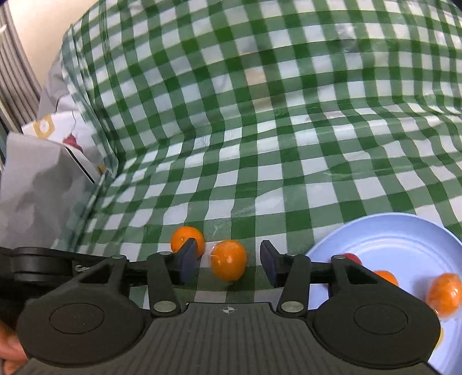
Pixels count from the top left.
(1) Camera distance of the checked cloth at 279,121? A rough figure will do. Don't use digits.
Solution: thirty-six centimetres
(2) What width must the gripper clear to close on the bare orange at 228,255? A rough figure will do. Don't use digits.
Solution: three centimetres
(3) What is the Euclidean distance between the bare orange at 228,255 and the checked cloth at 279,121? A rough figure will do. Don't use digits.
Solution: twenty-six centimetres
